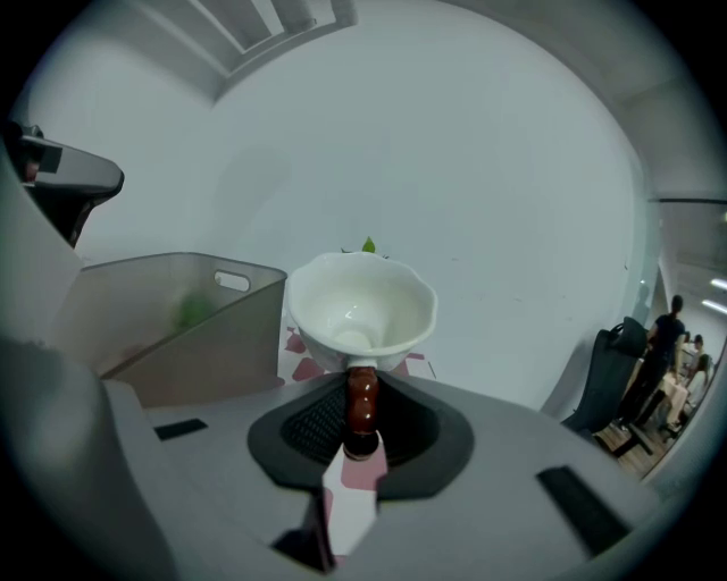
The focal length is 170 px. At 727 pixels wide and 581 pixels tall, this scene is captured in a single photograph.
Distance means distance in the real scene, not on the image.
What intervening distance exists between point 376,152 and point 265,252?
444 millimetres

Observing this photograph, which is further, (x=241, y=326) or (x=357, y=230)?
(x=357, y=230)

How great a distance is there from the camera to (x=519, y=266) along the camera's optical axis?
17.11 inches

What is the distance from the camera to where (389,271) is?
0.472 feet

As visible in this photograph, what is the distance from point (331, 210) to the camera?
45.0 cm

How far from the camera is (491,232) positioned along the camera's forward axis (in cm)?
42.4

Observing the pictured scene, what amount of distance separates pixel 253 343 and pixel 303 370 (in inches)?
9.09

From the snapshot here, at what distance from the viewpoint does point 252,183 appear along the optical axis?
44.6cm

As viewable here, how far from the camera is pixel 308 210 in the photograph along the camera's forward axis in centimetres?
45.4

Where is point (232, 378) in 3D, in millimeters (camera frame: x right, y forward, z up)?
(-127, 132, -92)

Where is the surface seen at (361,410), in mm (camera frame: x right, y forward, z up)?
(0, 82, -69)

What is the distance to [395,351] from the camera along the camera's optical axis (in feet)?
0.323

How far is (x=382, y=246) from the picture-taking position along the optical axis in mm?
459

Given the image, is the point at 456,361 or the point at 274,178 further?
the point at 456,361

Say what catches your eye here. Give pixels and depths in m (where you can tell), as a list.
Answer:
- basket (170, 305)
- cup (361, 305): 0.144 m

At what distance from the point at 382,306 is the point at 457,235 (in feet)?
1.374

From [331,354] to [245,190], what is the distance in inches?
24.18

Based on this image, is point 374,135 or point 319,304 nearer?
point 319,304
